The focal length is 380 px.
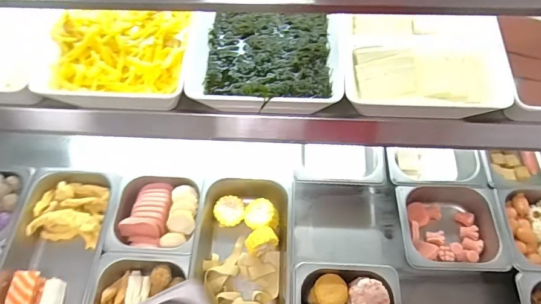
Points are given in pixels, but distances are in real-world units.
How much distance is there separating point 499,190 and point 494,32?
32.8 cm

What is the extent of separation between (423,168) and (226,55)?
0.49 meters

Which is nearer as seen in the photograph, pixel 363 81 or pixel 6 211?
pixel 363 81

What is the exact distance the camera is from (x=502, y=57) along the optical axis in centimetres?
51.2

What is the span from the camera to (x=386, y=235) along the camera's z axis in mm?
789

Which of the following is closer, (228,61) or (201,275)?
(228,61)

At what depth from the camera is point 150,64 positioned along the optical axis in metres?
0.53

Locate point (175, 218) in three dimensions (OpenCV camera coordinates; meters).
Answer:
(-0.181, 0.126, 0.723)

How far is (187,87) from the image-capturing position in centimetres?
48.9

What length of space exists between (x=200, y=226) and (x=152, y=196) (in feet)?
0.41

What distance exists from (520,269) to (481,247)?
0.07 metres

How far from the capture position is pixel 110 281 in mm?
665

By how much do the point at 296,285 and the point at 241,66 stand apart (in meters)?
0.36

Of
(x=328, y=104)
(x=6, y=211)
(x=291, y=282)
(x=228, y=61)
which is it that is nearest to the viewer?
(x=328, y=104)

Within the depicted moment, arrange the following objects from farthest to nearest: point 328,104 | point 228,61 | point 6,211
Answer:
point 6,211 > point 228,61 > point 328,104

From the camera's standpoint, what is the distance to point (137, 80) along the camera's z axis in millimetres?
528

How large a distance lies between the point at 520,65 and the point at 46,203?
0.89 meters

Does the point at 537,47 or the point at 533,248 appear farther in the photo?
the point at 533,248

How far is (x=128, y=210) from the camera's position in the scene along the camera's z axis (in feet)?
2.41

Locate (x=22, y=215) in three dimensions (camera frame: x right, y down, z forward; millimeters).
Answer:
(-473, 121, 721)

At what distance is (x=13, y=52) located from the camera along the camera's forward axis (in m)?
0.64

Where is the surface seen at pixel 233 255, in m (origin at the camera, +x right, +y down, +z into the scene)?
(-0.070, 0.196, 0.727)

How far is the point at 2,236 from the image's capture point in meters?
0.70
